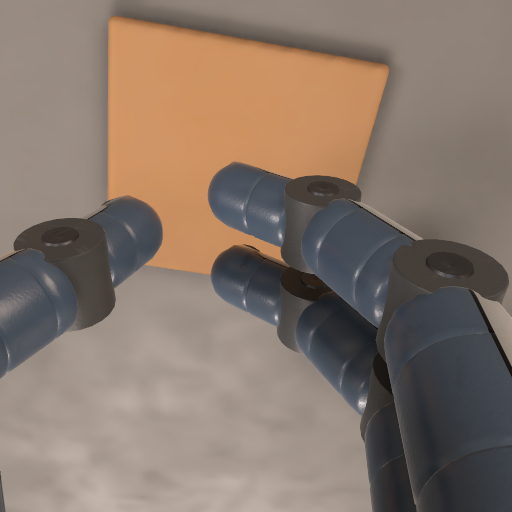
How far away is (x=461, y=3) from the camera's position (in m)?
0.150

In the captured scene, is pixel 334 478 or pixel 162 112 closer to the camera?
pixel 162 112

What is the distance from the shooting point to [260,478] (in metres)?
0.276

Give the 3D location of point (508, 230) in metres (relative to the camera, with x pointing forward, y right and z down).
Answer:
(0.191, 0.098, -0.010)

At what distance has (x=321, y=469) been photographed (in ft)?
0.889

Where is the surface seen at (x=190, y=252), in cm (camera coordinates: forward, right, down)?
(19.3, -2.6, -0.1)

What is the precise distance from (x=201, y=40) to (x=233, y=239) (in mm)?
72

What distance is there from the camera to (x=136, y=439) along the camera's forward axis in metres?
0.261

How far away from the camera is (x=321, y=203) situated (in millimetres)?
97

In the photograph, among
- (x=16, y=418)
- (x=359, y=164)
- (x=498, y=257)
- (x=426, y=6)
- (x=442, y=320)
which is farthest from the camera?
(x=16, y=418)

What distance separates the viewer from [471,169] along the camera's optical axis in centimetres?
17.8

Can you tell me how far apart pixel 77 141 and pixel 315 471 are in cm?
21.1

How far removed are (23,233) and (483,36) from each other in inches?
5.76

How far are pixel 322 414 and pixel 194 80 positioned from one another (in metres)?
0.172

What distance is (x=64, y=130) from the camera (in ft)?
0.569

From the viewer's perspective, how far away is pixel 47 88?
166 millimetres

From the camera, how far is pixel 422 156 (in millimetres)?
176

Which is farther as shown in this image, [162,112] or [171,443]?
[171,443]

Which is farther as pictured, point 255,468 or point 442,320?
point 255,468

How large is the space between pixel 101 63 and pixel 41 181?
0.051 m

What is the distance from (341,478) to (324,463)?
0.017 m

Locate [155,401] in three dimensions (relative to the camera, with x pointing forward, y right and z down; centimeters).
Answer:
(24.5, -5.0, 7.3)

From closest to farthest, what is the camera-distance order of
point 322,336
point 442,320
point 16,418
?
point 442,320, point 322,336, point 16,418
